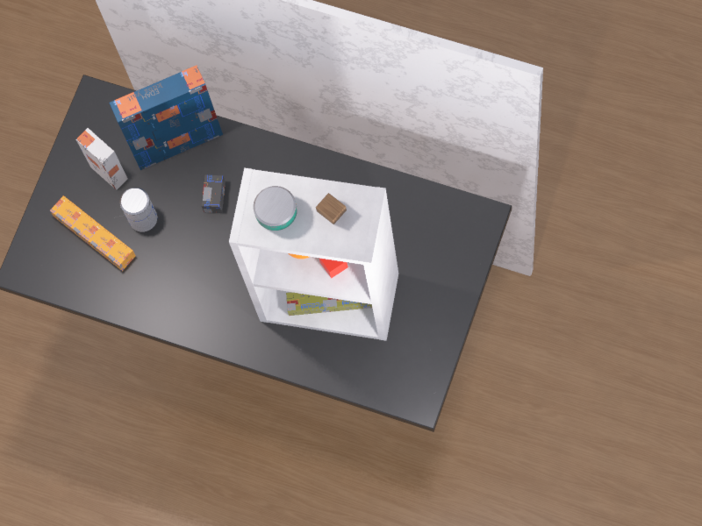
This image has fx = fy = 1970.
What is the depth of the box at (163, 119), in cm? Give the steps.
True span ≈ 20.6 cm
Opposite edges: (124, 136), (210, 99)
Apparent span = √((210 − 124)² + (136 − 99)²) = 94 px
Depth = focal length × true span ÷ apparent span = 1970 × 20.6 ÷ 94 = 431.7 cm
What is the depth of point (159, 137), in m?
4.433
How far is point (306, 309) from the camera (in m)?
4.363
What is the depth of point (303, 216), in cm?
390.8
